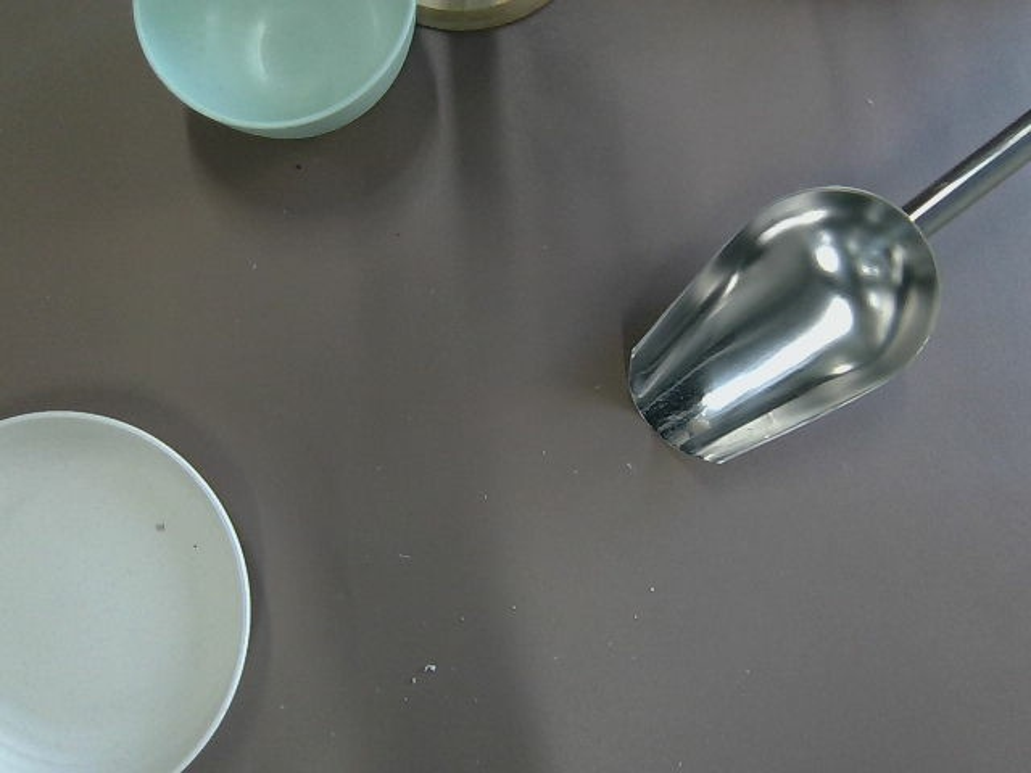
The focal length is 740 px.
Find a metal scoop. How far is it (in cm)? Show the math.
Pixel: (790, 330)
Opposite edges: (798, 193), (893, 374)
Apparent size = sqrt((893 - 798)**2 + (374 - 193)**2) = 204 px
Physical size ~ 9.4 cm
Distance = focal length * physical size / apparent size = 740 * 9.4 / 204 = 34.1 cm
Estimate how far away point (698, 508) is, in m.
0.375
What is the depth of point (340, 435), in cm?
38.7
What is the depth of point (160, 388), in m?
0.394
